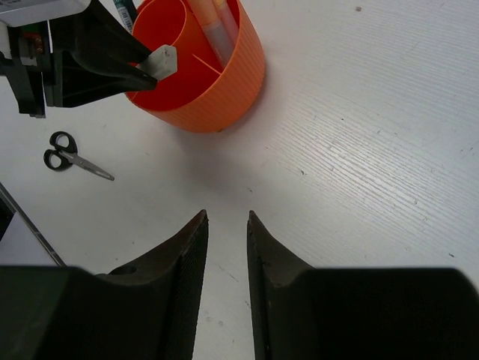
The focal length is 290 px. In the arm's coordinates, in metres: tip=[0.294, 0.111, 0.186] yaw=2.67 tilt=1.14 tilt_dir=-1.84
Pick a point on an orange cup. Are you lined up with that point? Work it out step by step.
Orange cup: at (203, 97)
Going straight down, the gripper lands at: (298, 232)
Error right in the image ≈ -0.064 m
Error up in the image ≈ 0.118 m
Image right, in the arm's axes = (cos(yaw), sin(yaw)) = (cos(2.67), sin(2.67)) = (-0.891, 0.454)
Image up, in the arm's axes = (-sin(yaw), cos(yaw)) = (-0.454, -0.891)
Move = error right × image right + error up × image up = -0.064 × (-0.891, 0.454) + 0.118 × (-0.454, -0.891) = (0.003, -0.134) m
Target = tip + move = (0.294, 0.111) + (0.003, -0.134) = (0.297, -0.023) m
Length of the move = √(0.003² + (-0.134)²) = 0.134 m
Lined up (within 0.02 m)? 0.134 ≥ 0.02, so no
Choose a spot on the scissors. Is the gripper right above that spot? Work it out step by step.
Scissors: at (65, 153)
Going straight down, the gripper lands at: (298, 232)
Error right in the image ≈ -0.367 m
Error up in the image ≈ 0.128 m
Image right, in the arm's axes = (cos(yaw), sin(yaw)) = (cos(2.67), sin(2.67)) = (-0.891, 0.454)
Image up, in the arm's axes = (-sin(yaw), cos(yaw)) = (-0.454, -0.891)
Move = error right × image right + error up × image up = -0.367 × (-0.891, 0.454) + 0.128 × (-0.454, -0.891) = (0.269, -0.281) m
Target = tip + move = (0.294, 0.111) + (0.269, -0.281) = (0.563, -0.170) m
Length of the move = √(0.269² + (-0.281)²) = 0.389 m
Lined up (within 0.02 m)? 0.389 ≥ 0.02, so no
